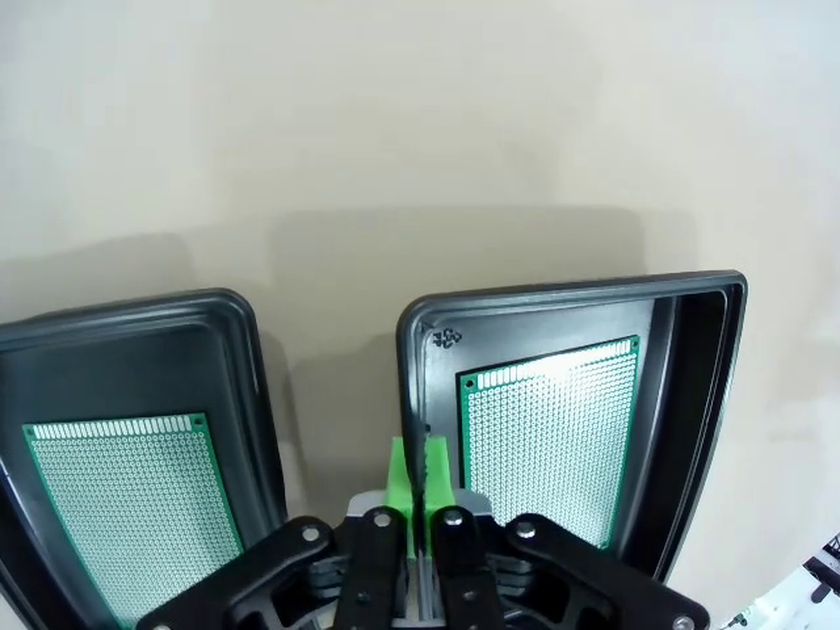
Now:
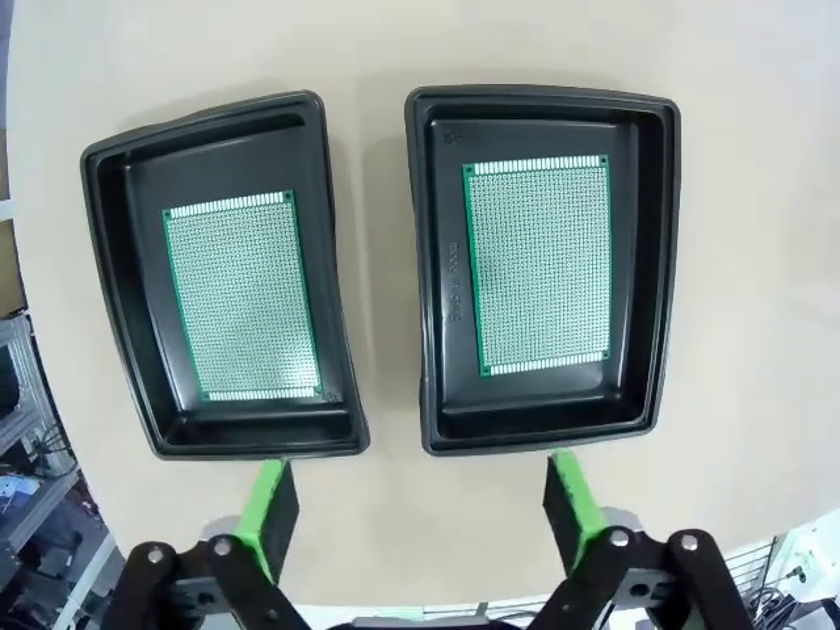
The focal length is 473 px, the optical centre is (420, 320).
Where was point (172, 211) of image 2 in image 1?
[36, 429]
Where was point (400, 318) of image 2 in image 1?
hidden
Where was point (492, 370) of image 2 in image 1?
hidden
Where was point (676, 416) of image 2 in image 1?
hidden
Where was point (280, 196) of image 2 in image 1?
[186, 421]
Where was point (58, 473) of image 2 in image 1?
out of view
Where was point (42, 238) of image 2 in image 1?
out of view
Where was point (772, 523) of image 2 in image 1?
[730, 609]
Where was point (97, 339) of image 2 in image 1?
out of view
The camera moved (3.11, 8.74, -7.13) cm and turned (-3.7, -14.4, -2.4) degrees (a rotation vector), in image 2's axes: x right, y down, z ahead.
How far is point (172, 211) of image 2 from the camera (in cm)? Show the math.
Match in image 1: (36, 429)
Lens distortion: too large to triangulate
Estimated depth ≈ 23.7 cm
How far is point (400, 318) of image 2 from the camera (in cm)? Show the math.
Match in image 1: hidden, so can't triangulate
Estimated depth ≈ 26.3 cm
